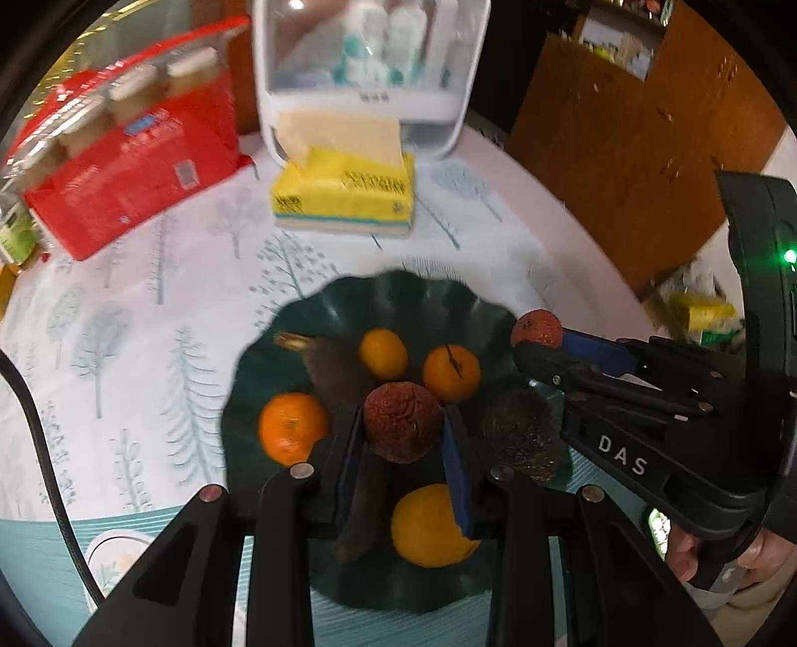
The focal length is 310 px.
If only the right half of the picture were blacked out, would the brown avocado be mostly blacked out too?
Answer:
yes
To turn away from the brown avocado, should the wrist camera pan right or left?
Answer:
left
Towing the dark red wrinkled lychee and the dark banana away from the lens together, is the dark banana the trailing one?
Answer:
no
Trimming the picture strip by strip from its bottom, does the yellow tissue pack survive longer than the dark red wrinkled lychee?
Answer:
yes
